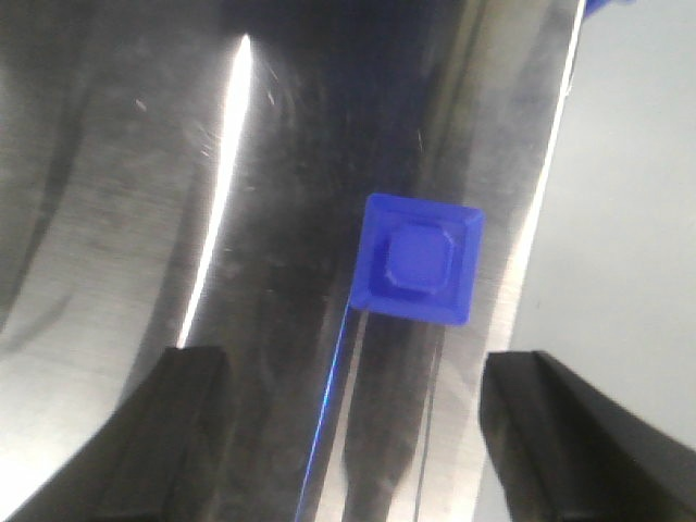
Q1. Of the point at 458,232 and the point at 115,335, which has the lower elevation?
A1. The point at 115,335 is lower.

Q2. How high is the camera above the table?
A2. The camera is at 0.271 m.

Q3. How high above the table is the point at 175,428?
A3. It's 0.183 m up.

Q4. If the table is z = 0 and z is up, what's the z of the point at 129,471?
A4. It's 0.192 m up.

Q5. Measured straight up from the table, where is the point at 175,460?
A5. It's 0.189 m up.

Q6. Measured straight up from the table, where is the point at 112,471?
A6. Its height is 0.193 m.

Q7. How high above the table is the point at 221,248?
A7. Its height is 0.000 m.

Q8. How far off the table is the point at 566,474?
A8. It's 0.186 m up.

